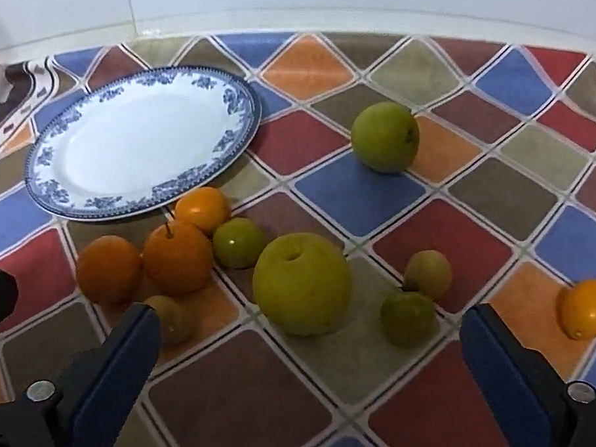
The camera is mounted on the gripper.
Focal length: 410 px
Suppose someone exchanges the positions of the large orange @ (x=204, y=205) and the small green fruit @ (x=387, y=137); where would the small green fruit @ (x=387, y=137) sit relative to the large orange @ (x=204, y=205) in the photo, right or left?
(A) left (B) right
A
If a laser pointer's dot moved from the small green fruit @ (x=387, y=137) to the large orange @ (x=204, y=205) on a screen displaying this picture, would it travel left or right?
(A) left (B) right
A
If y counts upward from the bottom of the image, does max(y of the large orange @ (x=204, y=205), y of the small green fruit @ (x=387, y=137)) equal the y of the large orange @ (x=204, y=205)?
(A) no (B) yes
A
